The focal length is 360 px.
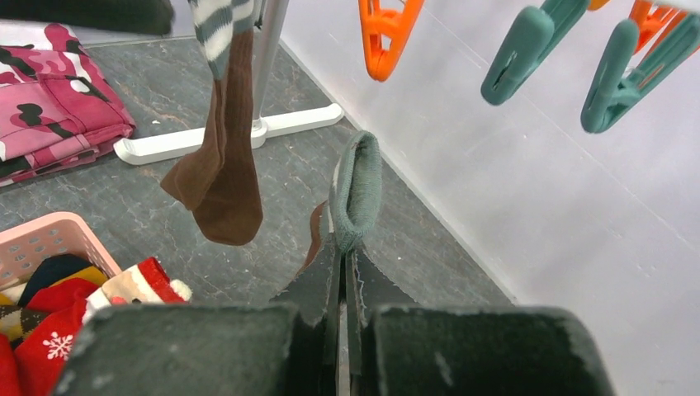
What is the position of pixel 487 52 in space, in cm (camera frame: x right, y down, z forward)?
(19.7, -20.8, 50.2)

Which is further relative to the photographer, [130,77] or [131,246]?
[130,77]

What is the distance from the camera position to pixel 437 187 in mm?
642

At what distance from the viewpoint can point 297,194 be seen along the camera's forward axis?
1.800 ft

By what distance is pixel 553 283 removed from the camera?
1.806 ft

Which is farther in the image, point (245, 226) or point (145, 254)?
point (145, 254)

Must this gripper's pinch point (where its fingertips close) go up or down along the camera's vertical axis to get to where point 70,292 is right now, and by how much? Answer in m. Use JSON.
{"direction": "down", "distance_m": 0.065}

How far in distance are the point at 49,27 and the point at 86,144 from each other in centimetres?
22.4

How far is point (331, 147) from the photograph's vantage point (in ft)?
2.094

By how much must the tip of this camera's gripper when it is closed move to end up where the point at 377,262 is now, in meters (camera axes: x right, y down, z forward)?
(0.045, 0.078, 0.380)

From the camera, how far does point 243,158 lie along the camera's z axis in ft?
0.931

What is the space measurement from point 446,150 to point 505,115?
0.116 meters

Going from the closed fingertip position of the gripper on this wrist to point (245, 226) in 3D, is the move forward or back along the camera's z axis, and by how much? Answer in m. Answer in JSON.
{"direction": "forward", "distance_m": 0.203}

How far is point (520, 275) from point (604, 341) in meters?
0.143

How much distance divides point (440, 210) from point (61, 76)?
0.602 meters

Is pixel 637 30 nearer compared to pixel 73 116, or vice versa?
pixel 637 30

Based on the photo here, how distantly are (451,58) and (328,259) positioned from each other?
20.47 inches

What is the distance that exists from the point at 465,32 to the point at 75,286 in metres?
0.559

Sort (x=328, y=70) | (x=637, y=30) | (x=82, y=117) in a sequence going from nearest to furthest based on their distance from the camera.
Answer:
(x=637, y=30) < (x=82, y=117) < (x=328, y=70)

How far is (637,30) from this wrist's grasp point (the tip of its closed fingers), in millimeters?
156

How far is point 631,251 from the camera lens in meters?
0.461

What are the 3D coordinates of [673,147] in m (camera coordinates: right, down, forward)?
(0.366, -0.058, 0.397)

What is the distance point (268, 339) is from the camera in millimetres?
32

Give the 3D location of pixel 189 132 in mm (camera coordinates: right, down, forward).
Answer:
(-231, -97, 518)

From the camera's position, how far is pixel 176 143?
0.500 m

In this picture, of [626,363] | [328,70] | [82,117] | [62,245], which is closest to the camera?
[62,245]

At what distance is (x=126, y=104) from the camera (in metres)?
0.531
